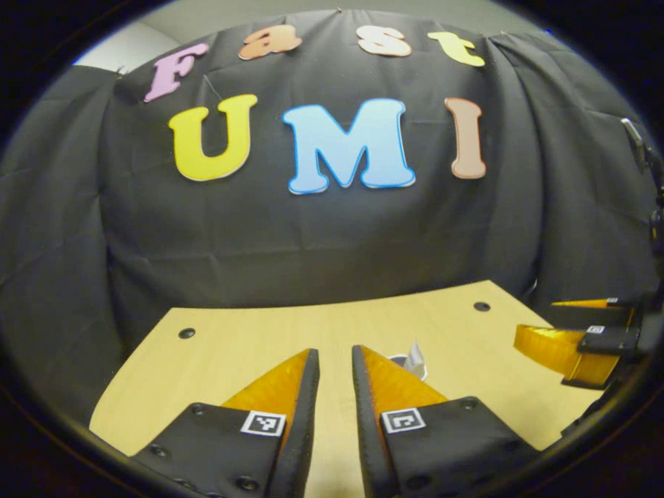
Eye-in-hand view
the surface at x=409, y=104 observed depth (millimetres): 504
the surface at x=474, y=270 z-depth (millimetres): 703
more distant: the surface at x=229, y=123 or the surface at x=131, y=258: surface at x=131, y=258
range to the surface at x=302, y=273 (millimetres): 695
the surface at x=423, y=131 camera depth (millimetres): 537
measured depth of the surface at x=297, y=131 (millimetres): 548
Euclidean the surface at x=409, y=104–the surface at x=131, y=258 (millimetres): 1127
